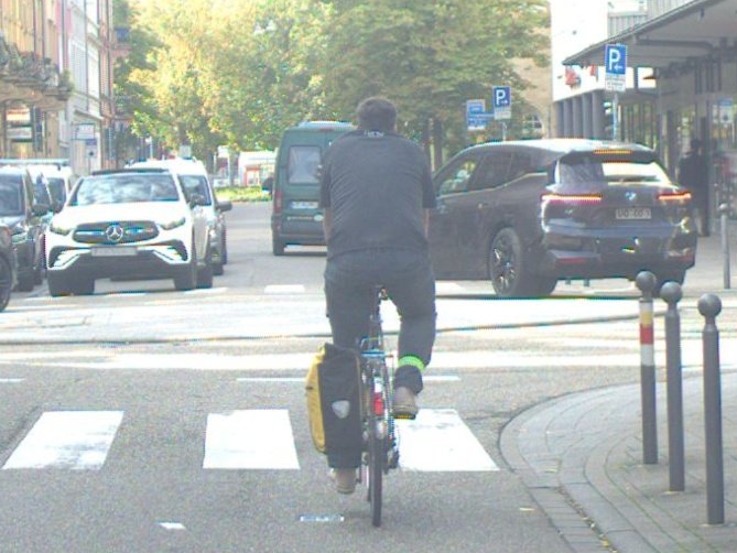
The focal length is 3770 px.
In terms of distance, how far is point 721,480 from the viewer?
17736 millimetres

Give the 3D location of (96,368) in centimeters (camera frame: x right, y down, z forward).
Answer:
(-197, 66, 2725)

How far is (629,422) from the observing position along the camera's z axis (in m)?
21.8

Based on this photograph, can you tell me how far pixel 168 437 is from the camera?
823 inches

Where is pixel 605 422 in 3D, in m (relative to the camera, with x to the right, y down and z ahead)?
(1.37, 0.84, 21.97)

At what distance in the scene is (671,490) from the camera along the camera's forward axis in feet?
56.9

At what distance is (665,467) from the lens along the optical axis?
18.6 metres

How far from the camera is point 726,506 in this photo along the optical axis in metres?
16.6

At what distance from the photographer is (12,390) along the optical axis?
82.1 ft

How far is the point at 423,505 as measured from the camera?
17269 mm

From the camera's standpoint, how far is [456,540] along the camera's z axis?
15.7 meters
